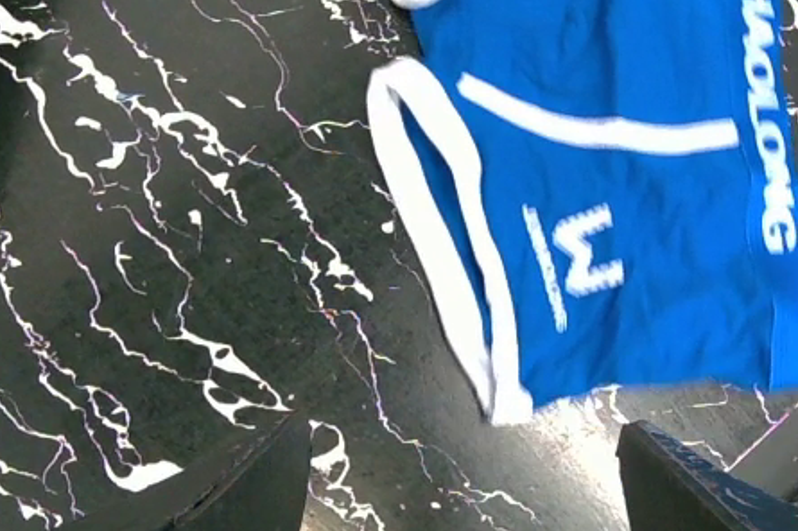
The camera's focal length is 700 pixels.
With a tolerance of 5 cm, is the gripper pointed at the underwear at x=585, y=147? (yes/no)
no

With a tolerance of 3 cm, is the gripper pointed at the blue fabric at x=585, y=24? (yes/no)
no

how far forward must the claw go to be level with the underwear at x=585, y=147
21.0 cm from the fingertips.

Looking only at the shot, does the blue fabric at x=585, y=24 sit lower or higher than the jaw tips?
In the shot, the blue fabric at x=585, y=24 appears higher than the jaw tips.

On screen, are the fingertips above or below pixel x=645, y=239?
In the image, the fingertips are below pixel x=645, y=239.

